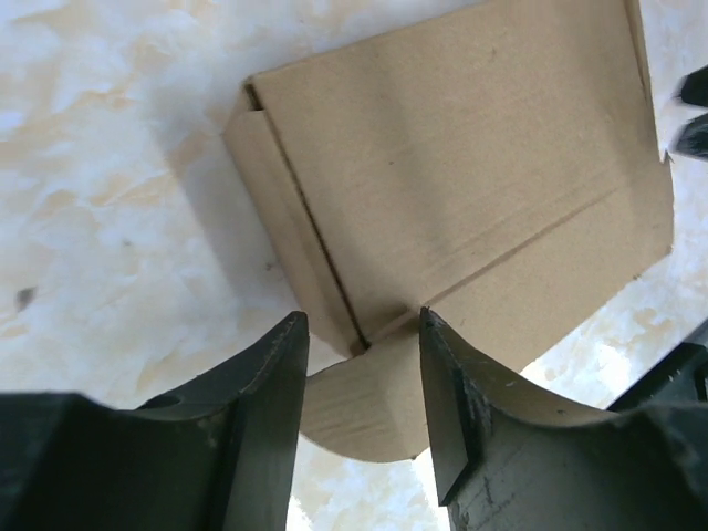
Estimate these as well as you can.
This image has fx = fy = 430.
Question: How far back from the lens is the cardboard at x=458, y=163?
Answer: around 15.4 centimeters

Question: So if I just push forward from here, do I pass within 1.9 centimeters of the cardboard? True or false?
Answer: false

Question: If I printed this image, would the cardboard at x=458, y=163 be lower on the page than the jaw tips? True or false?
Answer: false

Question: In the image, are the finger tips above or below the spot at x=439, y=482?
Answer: above

